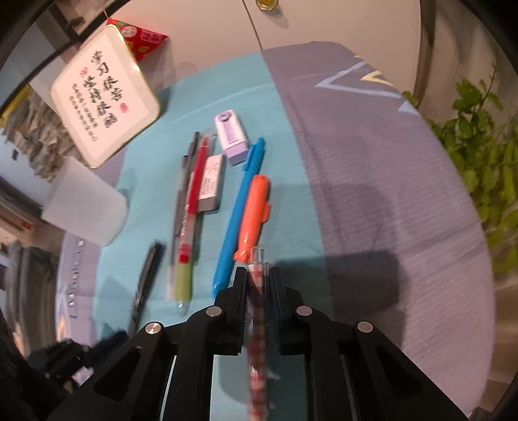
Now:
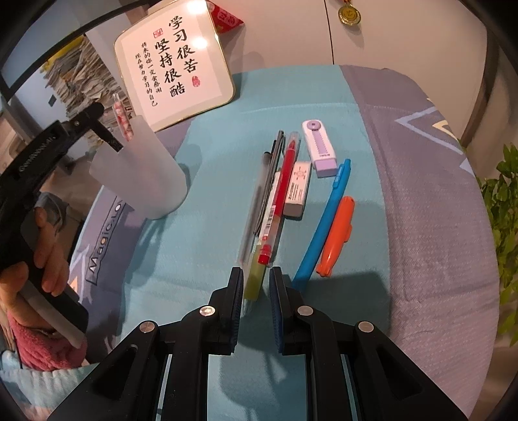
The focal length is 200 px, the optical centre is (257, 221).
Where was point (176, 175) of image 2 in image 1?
[114, 200]
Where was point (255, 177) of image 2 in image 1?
[177, 183]
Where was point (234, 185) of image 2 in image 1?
[161, 196]
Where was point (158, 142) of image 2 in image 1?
[92, 174]
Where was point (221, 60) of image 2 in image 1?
[142, 81]
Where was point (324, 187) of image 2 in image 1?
[238, 173]
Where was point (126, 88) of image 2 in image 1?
[68, 131]
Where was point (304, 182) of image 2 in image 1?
[216, 173]
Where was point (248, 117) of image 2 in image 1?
[172, 128]
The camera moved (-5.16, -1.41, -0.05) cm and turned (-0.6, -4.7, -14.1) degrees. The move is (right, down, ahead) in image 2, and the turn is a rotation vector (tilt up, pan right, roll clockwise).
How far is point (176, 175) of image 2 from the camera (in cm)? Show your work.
Same point in image 1: (114, 200)
Lens distortion: too large to triangulate
Estimated depth ≈ 19.5 cm
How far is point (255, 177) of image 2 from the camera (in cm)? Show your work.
Same point in image 1: (177, 183)
Lens distortion: too large to triangulate
Estimated depth ≈ 19.6 cm
